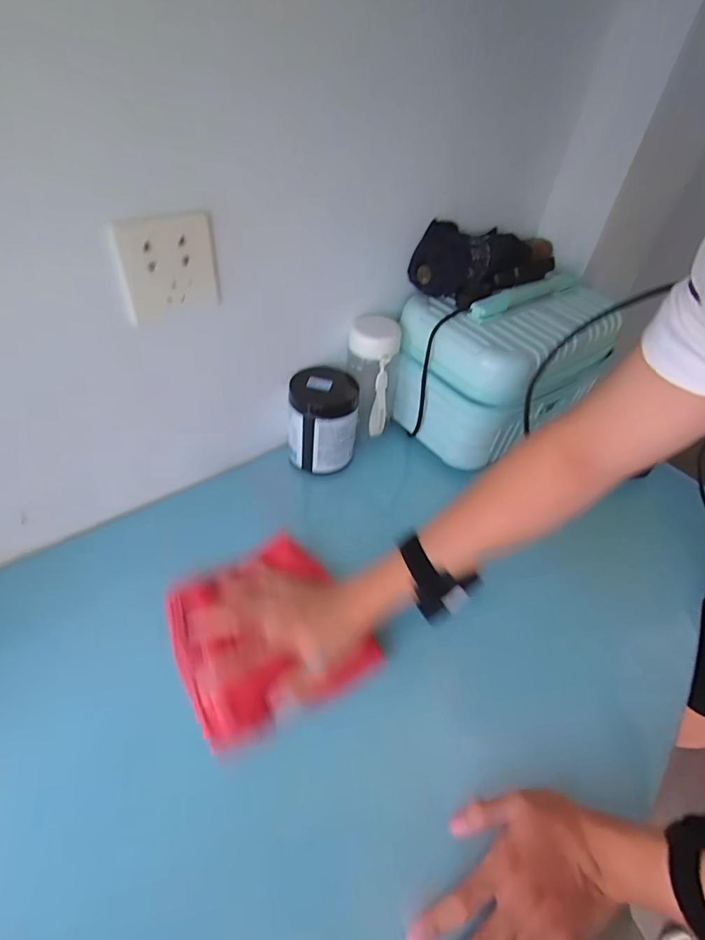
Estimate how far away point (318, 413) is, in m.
0.585
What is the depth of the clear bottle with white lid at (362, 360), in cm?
63.6
